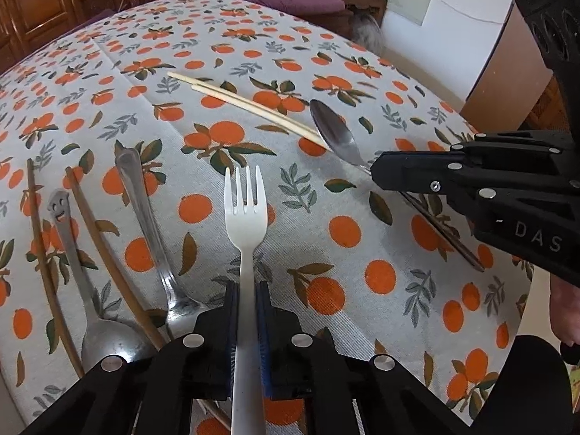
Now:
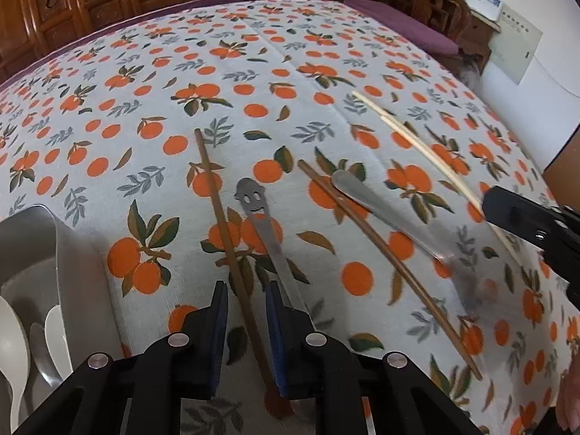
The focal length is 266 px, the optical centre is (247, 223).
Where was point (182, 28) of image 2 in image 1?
[43, 64]
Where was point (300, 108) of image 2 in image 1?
[112, 108]
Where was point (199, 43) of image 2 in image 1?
[50, 76]
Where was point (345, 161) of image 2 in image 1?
[142, 143]
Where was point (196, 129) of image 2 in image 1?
[28, 160]
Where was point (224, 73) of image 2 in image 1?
[60, 98]
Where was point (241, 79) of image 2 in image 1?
[72, 99]
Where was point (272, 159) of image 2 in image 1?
[77, 166]
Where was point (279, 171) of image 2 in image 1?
[81, 174]
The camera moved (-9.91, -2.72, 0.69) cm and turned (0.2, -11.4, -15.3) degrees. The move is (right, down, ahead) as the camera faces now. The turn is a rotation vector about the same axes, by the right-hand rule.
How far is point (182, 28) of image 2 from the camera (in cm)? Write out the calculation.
Match in image 1: (43, 64)
Lens distortion: too large to triangulate
Estimated depth ≈ 34.6 cm
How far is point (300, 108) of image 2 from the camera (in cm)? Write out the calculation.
Match in image 1: (112, 108)
Lens distortion: too large to triangulate
Estimated depth ≈ 22.1 cm
